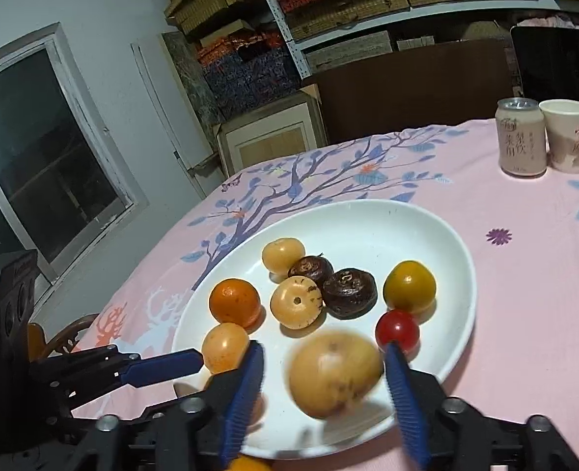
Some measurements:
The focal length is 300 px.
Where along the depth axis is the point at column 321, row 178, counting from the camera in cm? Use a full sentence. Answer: The depth of the point at column 321, row 178 is 50.5 centimetres.
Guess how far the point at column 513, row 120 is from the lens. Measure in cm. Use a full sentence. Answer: From where the picture was taken, the point at column 513, row 120 is about 25.7 centimetres away.
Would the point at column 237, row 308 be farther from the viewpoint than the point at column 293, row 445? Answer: yes
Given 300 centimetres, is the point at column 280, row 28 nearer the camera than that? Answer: yes
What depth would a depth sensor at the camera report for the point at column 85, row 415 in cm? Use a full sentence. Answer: The distance from the camera to the point at column 85, row 415 is 25.9 centimetres.
